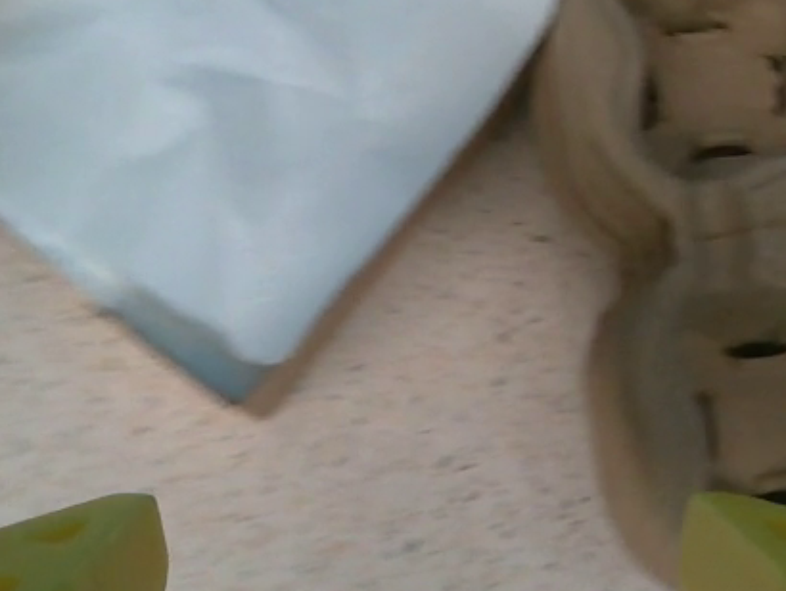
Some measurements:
<question>Relative to my fingertips, how far to the side is the brown pulp cup carrier at (744,79), in cm? Use signs: + is right.</question>
<answer>11.4</answer>
<question>In the image seen by the wrist camera, must the arm shift upward or downward to aim at the brown pulp cup carrier at (744,79)?</question>
<answer>up</answer>
<question>Compute the distance along the gripper's forward axis from the finger tips to the brown pulp cup carrier at (744,79). Report lengths in cm.</question>
<answer>19.2</answer>
